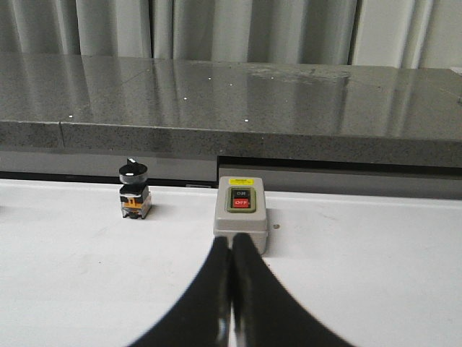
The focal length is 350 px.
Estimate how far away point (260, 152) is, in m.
0.501
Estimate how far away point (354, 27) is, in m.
0.954
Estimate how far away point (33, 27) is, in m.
1.065
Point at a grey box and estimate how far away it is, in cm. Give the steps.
Position in the image: (241, 224)
Edges: (214, 212), (267, 216)
Size in pixels = √((267 - 214)² + (216 - 212)²) = 53 px
Actual size ≈ 5.9 cm
Depth = focal length · actual size / size in pixels = 350 · 5.9 / 53 = 39.0 cm
